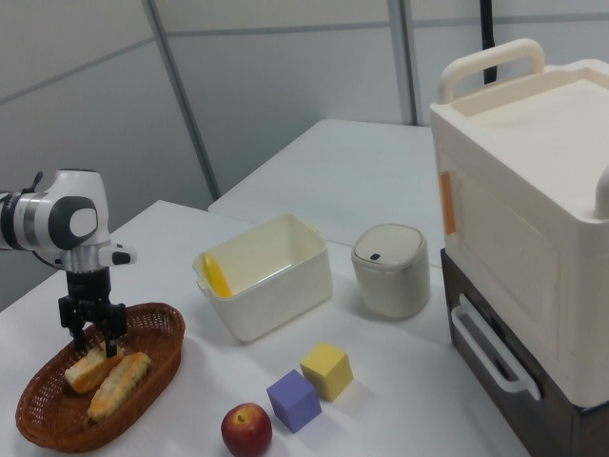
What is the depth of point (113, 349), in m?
1.085
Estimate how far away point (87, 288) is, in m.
1.050
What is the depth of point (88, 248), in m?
1.032
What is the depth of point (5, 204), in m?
0.946
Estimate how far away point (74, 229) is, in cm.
95.0
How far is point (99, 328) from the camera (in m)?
1.074
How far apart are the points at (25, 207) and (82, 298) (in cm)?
20.5
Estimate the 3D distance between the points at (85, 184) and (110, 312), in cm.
23.9
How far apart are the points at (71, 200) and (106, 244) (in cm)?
12.7
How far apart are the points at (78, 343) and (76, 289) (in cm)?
13.4
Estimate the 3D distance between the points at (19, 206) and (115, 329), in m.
0.280
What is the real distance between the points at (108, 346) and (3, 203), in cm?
32.1
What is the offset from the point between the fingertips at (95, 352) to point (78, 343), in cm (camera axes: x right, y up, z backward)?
-3.6, 1.7, -0.8
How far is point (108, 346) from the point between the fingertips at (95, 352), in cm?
5.2
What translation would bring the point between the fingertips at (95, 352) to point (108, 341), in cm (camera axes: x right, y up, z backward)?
3.7, 2.8, 3.2
